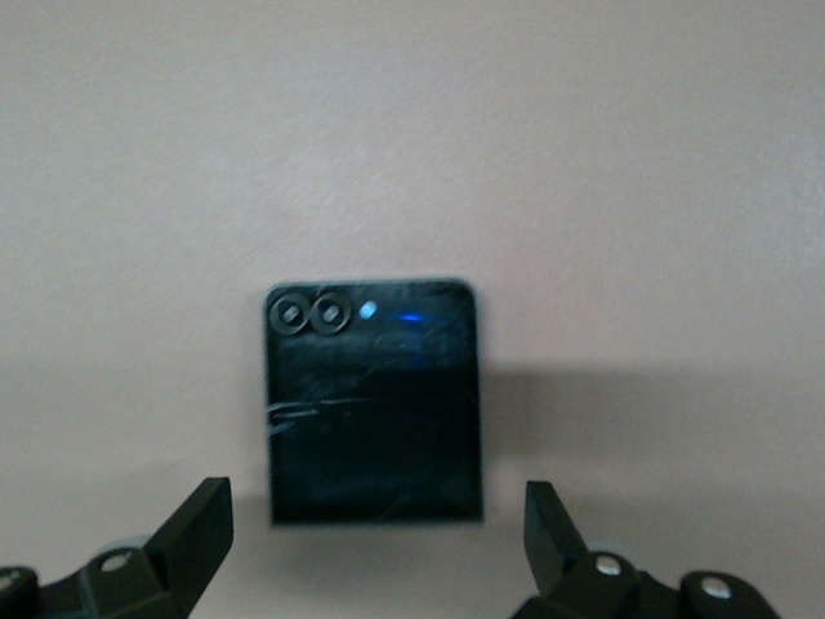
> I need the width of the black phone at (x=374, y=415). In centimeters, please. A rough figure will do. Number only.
7
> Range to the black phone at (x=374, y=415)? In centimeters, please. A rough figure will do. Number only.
17
